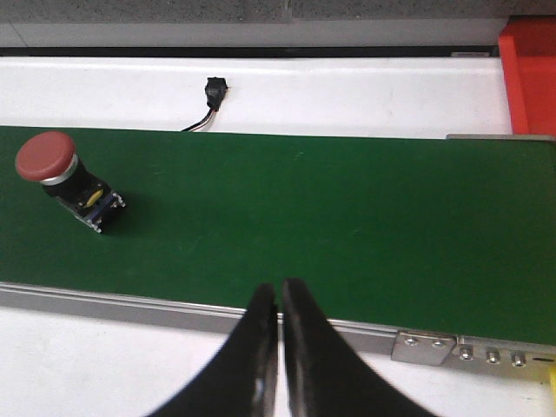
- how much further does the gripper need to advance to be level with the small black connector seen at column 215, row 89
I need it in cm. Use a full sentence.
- Projected onto the approach axis, the distance from the fingertips to the small black connector seen at column 215, row 89 comes to 38.9 centimeters.
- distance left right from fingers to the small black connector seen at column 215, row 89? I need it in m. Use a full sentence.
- Measured left/right from the fingertips, the small black connector seen at column 215, row 89 sits 0.073 meters left.
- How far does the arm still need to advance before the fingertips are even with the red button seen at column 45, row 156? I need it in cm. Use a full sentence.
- Only counting the approach direction, the red button seen at column 45, row 156 is forward of the fingertip plane by 16.1 centimeters.
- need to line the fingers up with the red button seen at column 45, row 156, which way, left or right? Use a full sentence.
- With respect to the fingers, the red button seen at column 45, row 156 is located on the left.
